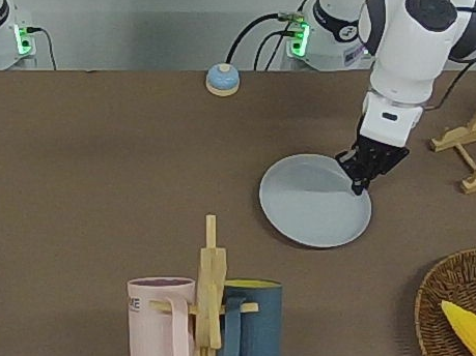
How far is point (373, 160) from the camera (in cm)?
100.3
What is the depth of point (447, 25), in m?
0.82
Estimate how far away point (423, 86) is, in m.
0.88
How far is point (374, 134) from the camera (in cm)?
89.2
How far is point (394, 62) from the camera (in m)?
0.86
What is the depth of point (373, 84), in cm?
91.0
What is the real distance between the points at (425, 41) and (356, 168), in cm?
27.7
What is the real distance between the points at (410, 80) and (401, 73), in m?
0.01
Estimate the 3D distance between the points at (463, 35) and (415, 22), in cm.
13.5
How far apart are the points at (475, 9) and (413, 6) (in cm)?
13.9
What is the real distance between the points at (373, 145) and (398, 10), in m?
0.21
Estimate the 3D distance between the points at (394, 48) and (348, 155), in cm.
20.5
